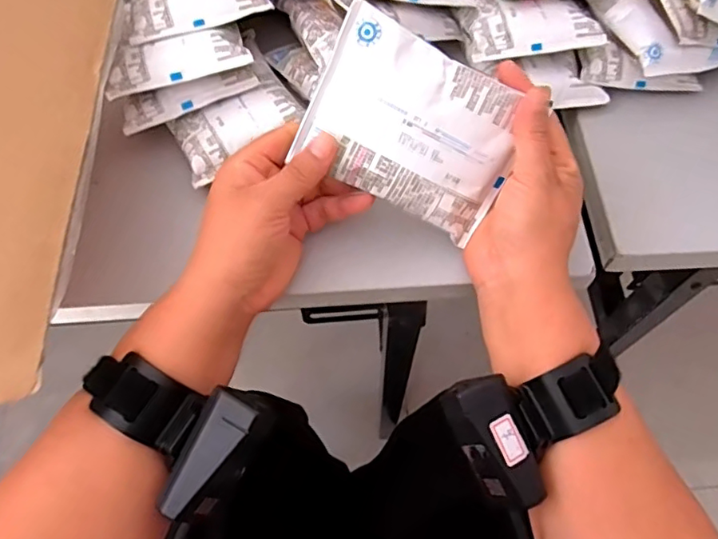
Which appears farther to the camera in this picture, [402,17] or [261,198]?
[402,17]

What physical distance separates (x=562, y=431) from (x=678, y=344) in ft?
5.977

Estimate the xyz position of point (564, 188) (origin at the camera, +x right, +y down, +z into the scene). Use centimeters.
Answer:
(12.1, -4.8, 31.8)

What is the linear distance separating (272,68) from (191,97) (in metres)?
0.071

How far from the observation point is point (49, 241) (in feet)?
0.916

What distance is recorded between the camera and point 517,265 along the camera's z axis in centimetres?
30.8

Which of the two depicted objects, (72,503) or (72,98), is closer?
(72,503)

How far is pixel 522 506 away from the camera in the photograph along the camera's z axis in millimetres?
285

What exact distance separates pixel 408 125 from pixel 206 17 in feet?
0.580

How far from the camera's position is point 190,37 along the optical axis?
1.247 feet

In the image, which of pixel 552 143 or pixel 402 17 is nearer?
pixel 552 143

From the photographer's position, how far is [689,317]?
70.68 inches

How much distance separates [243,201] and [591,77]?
289 millimetres

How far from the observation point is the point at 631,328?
0.564 meters

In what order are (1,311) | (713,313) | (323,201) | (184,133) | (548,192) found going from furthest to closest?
(713,313)
(184,133)
(323,201)
(548,192)
(1,311)

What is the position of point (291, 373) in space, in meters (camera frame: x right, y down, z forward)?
(-0.129, 0.202, 1.059)

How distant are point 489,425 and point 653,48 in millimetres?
303

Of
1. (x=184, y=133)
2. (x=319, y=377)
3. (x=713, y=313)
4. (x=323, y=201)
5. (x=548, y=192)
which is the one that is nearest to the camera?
(x=548, y=192)

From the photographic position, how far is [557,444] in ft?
0.965

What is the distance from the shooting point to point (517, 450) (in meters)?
0.284

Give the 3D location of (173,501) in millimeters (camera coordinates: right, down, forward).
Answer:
(-94, 117, 279)

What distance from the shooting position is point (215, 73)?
0.381 m

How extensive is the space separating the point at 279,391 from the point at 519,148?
82.9 centimetres
